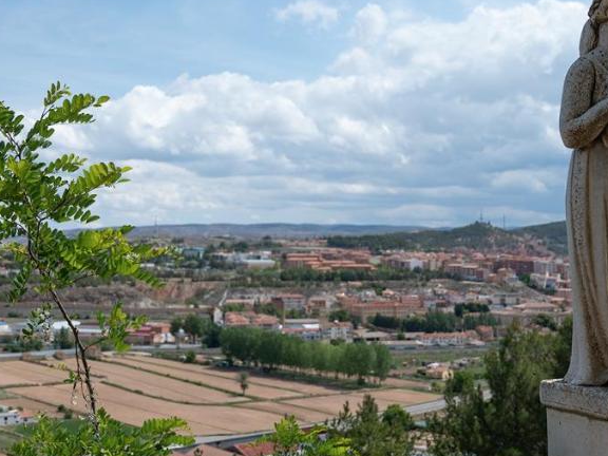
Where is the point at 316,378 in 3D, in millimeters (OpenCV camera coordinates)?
(702, 9122, 47915)

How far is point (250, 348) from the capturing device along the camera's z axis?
44777 millimetres

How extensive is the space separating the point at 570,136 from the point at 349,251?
6753 centimetres

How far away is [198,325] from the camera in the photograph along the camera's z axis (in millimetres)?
38256

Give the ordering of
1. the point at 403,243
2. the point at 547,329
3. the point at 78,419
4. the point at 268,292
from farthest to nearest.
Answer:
the point at 403,243 → the point at 268,292 → the point at 547,329 → the point at 78,419

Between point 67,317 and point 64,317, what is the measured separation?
0.17ft

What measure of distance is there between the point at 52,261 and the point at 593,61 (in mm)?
3106

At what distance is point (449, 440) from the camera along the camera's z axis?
72.6ft

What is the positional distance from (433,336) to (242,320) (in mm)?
15179

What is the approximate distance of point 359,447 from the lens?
17636 mm

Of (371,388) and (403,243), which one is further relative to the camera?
(403,243)

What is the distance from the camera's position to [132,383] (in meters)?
28.6

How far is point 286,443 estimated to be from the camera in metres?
5.37

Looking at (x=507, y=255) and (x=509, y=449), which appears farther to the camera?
(x=507, y=255)

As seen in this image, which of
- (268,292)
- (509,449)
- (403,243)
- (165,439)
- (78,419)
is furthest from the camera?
(403,243)

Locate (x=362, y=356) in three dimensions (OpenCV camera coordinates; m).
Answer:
(3.44, 7.61, 47.00)

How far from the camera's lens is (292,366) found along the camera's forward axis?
47001mm

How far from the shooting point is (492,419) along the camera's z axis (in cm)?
2052

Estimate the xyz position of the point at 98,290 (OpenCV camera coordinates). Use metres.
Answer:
(-1.72, 0.53, 6.54)

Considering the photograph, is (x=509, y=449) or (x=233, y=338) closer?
(x=509, y=449)

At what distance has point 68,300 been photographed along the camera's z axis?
5.05 m

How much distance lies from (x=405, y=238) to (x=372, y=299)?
27.3ft

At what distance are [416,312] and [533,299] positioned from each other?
12287 millimetres
